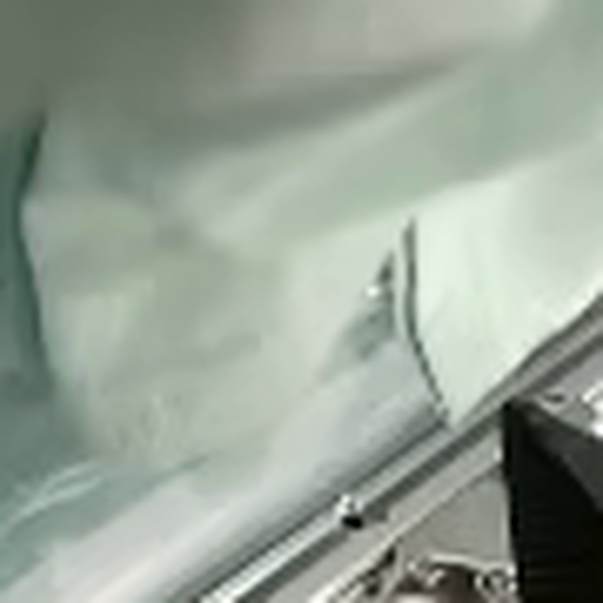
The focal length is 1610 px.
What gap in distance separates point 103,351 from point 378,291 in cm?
7.4

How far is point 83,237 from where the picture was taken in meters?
0.195

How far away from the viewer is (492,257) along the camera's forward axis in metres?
0.312

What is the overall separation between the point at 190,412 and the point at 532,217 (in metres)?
0.097

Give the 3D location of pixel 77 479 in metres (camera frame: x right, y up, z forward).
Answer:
(-0.034, -0.027, 0.246)

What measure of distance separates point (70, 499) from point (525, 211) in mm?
116

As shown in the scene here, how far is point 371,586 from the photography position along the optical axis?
1.195 feet

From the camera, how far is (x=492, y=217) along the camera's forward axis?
0.306 m

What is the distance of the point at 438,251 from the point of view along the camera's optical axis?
290 millimetres

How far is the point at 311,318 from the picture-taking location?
0.264 metres

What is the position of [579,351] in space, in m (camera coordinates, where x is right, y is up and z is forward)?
(0.071, -0.013, 0.418)

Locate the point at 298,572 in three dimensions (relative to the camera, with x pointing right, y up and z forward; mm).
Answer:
(-1, -57, 344)

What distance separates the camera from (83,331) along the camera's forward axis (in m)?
0.213

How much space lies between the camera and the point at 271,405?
0.282 meters

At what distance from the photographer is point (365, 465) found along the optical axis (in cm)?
35.2

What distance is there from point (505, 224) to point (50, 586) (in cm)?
11.2

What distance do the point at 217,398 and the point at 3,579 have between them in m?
0.044

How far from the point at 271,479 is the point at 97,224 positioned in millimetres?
128
